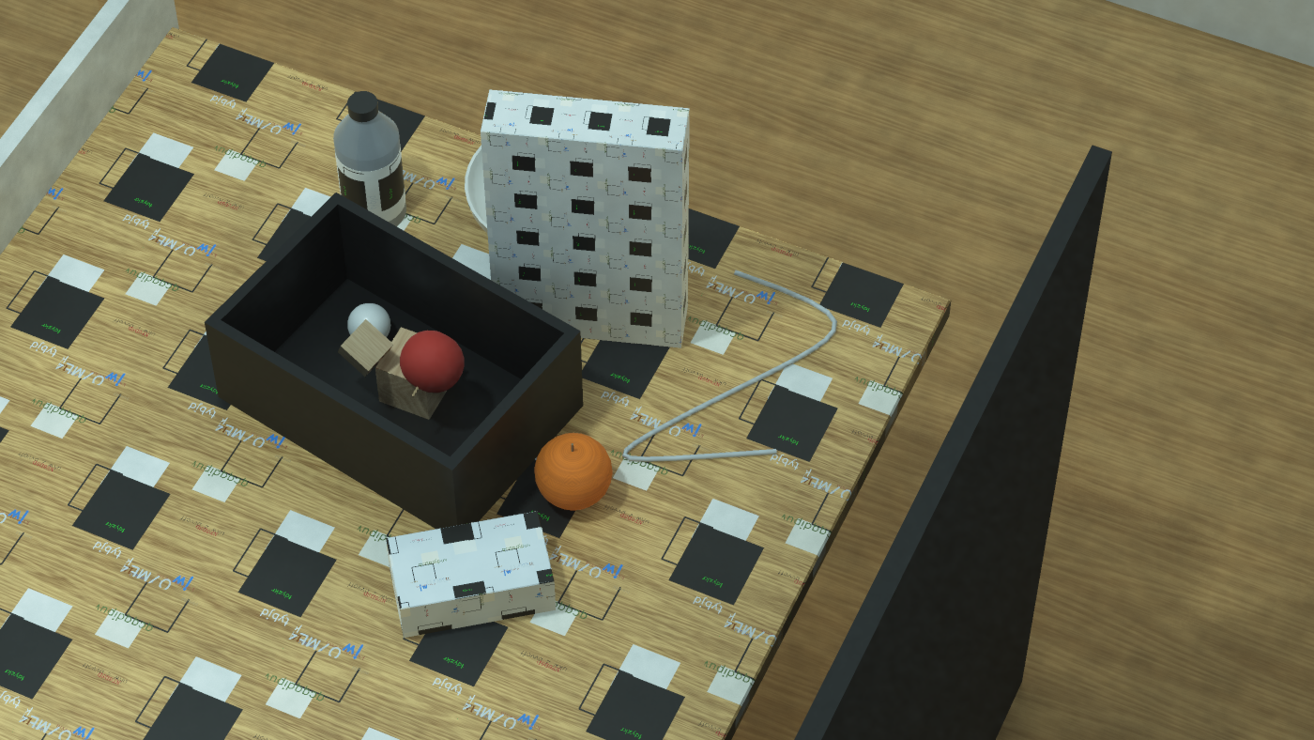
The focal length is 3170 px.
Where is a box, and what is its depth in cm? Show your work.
Position in the image: (471, 574)
Opposite edges: (393, 588), (548, 560)
Span in pixels = √((548 − 393)² + (588 − 560)²) = 158 px
Real span ≈ 14.6 cm
Distance from the camera = focal length × real span ÷ span in pixels = 3170 × 14.6 ÷ 158 = 292.9 cm
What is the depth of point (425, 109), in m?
4.236
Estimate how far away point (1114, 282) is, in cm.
405.5
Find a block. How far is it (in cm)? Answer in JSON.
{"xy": [365, 347], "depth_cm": 304.8}
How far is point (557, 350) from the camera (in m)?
3.009
